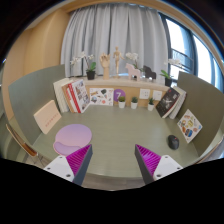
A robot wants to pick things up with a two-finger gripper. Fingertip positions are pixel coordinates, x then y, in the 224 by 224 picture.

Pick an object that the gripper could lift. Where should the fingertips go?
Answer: [[169, 147], [179, 145]]

